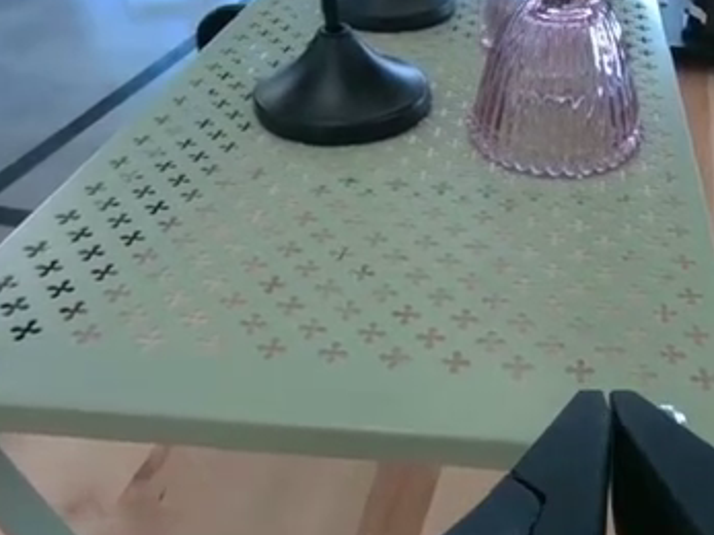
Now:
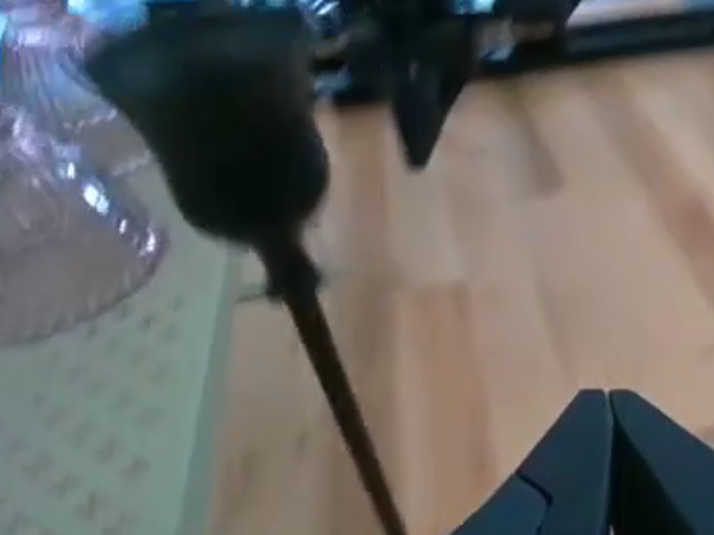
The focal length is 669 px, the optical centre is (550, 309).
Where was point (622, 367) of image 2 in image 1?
out of view
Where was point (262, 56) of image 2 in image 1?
moved
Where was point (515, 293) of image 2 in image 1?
out of view
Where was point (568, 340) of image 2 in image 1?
out of view
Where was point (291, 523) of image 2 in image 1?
hidden
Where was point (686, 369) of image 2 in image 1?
out of view
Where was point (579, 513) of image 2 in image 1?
on the gripper
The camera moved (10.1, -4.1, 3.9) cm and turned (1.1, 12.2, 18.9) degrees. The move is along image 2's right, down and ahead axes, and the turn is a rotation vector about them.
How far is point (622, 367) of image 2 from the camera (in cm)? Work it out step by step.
Match in image 1: out of view, so can't triangulate
Estimated depth ~ 38.3 cm
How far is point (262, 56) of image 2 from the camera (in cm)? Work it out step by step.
Match in image 1: it moved, so can't triangulate
Estimated depth ~ 9.2 cm
